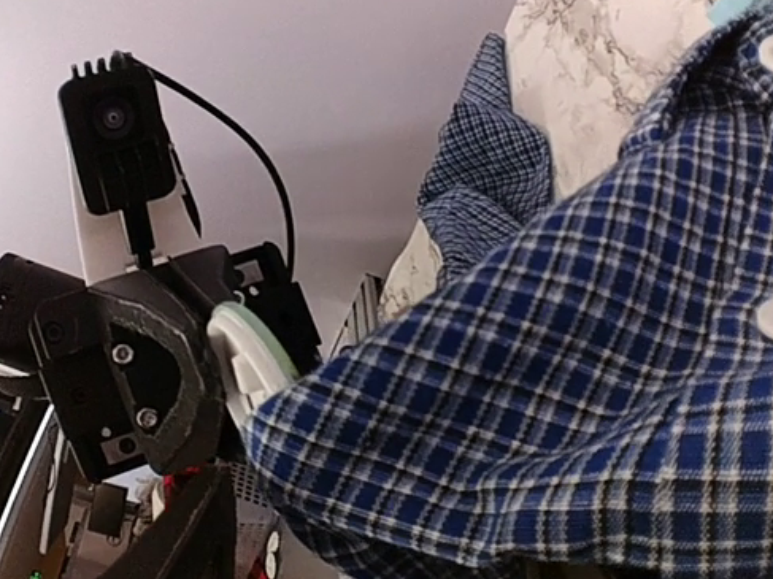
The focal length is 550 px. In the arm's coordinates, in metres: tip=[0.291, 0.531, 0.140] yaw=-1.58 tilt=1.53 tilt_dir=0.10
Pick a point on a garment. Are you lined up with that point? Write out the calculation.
Garment: pixel (588, 403)
Where the gripper would land if lowered vertically: (754, 513)
Error right in the picture: about 0.036 m (measured parallel to the ground, though from here the point appears left of the landing spot)
Error up in the picture: about -0.001 m
Picture right, in the arm's axes = (cos(yaw), sin(yaw)) = (cos(-1.58), sin(-1.58)) = (-0.009, -1.000)
Picture up, in the arm's axes = (-sin(yaw), cos(yaw)) = (1.000, -0.009)
Move = error right * picture right + error up * picture up = 0.036 * (-0.009, -1.000) + (-0.001) * (1.000, -0.009) = (-0.001, -0.036) m
Goal = tip + move = (0.291, 0.531) + (-0.001, -0.036) = (0.290, 0.495) m
Length of the move = sqrt((-0.001)^2 + (-0.036)^2) = 0.036 m
Lined up (within 0.02 m)? 0.036 >= 0.02, so no
